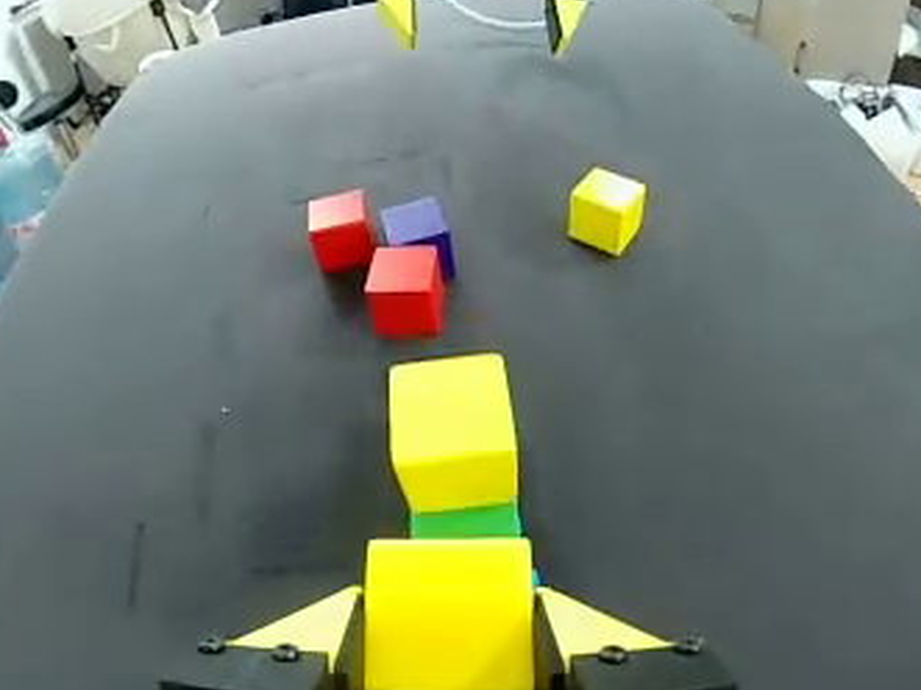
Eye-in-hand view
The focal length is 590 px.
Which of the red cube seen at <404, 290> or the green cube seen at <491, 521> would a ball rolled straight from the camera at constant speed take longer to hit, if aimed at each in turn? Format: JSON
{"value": "the red cube"}
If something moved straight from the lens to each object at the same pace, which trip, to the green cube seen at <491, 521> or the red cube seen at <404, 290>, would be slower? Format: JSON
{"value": "the red cube"}
